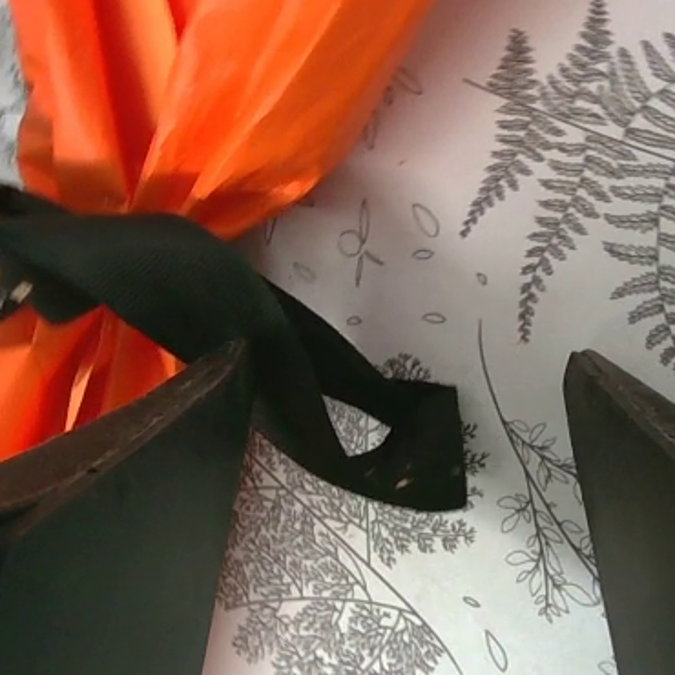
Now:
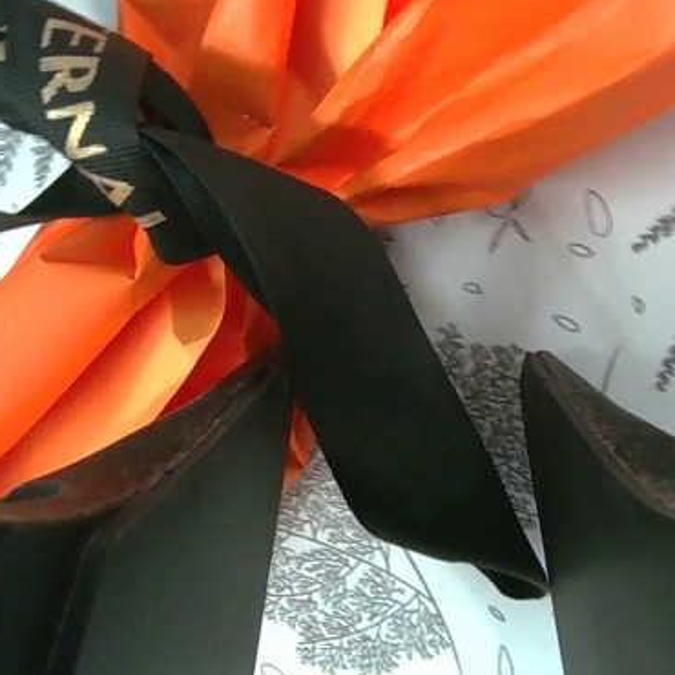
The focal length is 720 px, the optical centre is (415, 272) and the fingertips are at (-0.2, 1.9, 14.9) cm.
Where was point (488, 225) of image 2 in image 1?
[349, 265]
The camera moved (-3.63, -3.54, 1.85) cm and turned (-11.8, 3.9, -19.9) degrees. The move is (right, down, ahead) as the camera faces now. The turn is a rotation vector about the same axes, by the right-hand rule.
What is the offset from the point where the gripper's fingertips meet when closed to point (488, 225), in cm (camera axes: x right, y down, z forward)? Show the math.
Match in image 1: (349, 265)
Lens distortion: small
Corrected for the turn = (349, 265) rotated by (11.8, -3.9, 19.9) degrees = (330, 85)
Shift in x = 330 − 488 = -158 px
Pixels from centre = 330 − 415 = -85 px
Depth = (focal length × move right − pixels from centre × move ahead) / shift = (720 × (-3.63) − (-85) × 1.85) / (-158) = (-2613.6 − (-157.25)) / (-158) = -2456.35 / (-158) = 15.5 cm
Right of the camera = (x − centre x) × depth / focal length = (488 − 415) × 15.5 / 720 = 1.6 cm
Down from the camera = (y − centre y) × depth / focal length = (225 − 272) × 15.5 / 720 = -1.0 cm
Offset = (right, down, depth) − fingertips = (1.6, -1.0, 15.5) − (-0.2, 1.9, 14.9) = (1.8, -2.9, 0.6) cm
Between the fingers? no
